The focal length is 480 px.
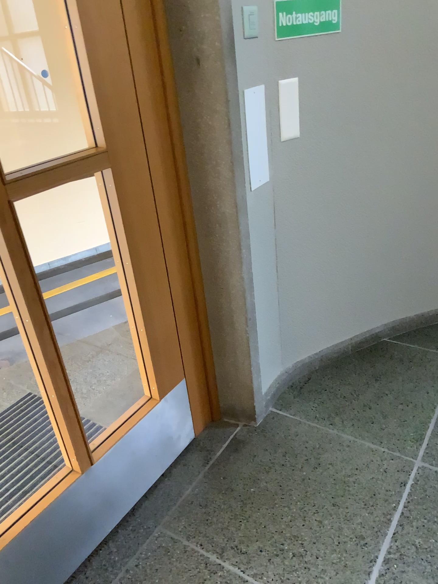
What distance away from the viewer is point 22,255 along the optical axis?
1.22 metres

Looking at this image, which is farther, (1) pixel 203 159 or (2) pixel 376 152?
(2) pixel 376 152

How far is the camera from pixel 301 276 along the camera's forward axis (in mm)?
2107

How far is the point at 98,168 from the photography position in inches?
53.3

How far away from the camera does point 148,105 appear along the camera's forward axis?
145cm

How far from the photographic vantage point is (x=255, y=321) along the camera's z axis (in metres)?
1.88

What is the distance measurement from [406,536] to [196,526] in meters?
0.68

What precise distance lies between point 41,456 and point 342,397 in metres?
1.31

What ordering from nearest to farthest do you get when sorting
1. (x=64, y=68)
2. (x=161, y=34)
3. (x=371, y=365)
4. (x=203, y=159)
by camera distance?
(x=64, y=68)
(x=161, y=34)
(x=203, y=159)
(x=371, y=365)

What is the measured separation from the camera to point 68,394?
1408 mm

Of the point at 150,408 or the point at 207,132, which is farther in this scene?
the point at 150,408

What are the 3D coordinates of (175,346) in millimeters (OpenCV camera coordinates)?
(-159, 229, 1815)

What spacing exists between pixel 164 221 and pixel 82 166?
14.7 inches

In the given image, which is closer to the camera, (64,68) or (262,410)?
(64,68)

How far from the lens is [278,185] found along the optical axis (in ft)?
6.08

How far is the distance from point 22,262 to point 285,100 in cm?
109

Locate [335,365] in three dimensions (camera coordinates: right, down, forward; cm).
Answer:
(57, 38, 234)

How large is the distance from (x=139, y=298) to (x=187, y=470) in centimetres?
74

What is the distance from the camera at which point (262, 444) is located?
194cm

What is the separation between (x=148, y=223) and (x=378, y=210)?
1.16m

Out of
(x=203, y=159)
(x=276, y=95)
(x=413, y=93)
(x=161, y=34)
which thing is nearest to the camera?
(x=161, y=34)

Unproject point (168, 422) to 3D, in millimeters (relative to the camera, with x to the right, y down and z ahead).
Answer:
(-188, 521, 1849)

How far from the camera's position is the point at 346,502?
166cm
